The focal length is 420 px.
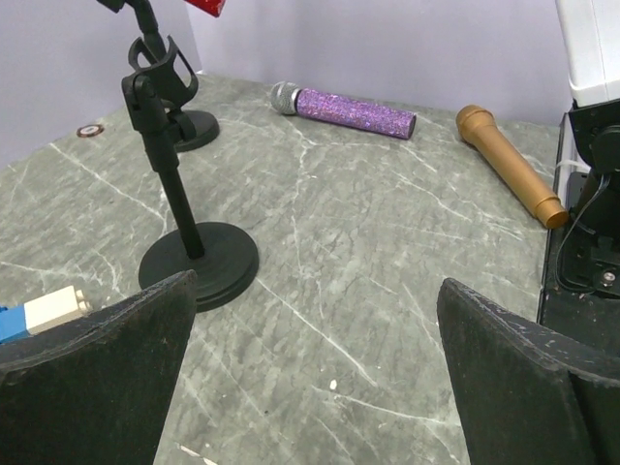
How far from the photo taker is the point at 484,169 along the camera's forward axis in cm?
52.6

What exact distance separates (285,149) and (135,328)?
20.20 inches

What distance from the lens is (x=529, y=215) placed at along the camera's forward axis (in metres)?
0.45

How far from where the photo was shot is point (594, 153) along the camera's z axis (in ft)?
1.13

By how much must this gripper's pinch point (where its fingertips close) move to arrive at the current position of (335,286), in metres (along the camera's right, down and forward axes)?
(0.022, 0.032, 0.242)

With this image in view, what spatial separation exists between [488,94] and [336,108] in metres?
0.25

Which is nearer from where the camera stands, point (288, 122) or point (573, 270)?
point (573, 270)

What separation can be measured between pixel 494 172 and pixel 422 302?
9.55 inches

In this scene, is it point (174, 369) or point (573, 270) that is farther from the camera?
point (573, 270)

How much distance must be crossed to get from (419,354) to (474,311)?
0.24 m

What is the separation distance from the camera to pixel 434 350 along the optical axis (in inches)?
13.00

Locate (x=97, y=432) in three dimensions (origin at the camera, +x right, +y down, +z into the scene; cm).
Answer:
(-4.5, 4.2, 9.0)

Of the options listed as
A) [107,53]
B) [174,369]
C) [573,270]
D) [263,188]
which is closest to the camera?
[174,369]

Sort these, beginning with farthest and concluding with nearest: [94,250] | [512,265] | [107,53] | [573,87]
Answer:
[107,53] → [94,250] → [512,265] → [573,87]

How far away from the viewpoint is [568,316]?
13.47 inches

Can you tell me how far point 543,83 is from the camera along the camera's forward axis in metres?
0.62

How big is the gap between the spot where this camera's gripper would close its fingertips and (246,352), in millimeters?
217

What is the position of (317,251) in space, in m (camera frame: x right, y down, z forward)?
(0.008, 0.020, 0.431)

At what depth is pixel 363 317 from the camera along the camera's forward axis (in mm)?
361

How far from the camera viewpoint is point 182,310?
0.454 ft

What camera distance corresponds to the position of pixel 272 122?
0.67 m

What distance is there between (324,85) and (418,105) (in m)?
0.19

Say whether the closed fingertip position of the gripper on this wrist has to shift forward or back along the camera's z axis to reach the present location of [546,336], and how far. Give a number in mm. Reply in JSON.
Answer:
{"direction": "back", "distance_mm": 59}

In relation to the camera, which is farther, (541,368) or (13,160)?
(13,160)

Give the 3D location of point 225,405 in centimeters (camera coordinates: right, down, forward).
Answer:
(-6.2, 12.7, 30.9)

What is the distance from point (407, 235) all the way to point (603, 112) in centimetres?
20.4

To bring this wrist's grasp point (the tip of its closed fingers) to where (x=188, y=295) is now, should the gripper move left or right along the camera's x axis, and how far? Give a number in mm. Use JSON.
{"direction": "left", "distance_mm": 43}
